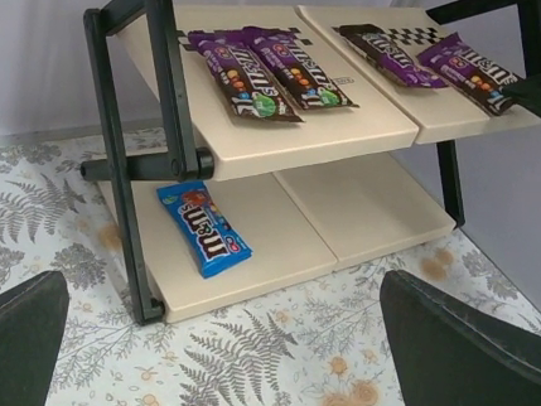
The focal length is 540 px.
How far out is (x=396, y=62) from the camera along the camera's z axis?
1.939 ft

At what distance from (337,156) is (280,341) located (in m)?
0.226

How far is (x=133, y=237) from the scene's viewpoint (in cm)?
53.4

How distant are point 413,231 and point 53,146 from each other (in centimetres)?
49.8

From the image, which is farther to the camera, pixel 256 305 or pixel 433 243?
pixel 433 243

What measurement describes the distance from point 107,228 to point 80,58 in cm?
22.3

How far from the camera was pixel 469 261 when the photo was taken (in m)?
0.797

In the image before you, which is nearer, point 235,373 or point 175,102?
point 175,102

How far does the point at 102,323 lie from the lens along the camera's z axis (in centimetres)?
53.9

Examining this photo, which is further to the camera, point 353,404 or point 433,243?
point 433,243

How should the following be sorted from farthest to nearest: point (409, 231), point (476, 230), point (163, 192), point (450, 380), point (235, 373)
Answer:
1. point (476, 230)
2. point (409, 231)
3. point (163, 192)
4. point (235, 373)
5. point (450, 380)

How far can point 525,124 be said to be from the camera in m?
0.657

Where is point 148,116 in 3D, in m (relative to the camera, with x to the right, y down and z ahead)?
(-0.183, -0.129, 0.800)

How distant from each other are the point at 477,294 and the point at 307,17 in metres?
0.429

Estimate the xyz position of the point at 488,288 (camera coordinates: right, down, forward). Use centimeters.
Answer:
(30.0, 11.8, 76.8)

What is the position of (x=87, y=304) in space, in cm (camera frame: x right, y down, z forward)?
(-18.9, 10.5, 54.7)

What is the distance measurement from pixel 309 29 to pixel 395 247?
0.307 meters

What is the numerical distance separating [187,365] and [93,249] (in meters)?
0.172

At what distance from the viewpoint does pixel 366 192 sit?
0.788 meters

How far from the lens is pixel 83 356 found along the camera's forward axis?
0.508 m

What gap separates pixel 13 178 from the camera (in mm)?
634

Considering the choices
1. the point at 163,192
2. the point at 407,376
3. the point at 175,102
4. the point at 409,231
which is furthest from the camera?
the point at 409,231

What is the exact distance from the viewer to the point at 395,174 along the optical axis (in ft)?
2.776
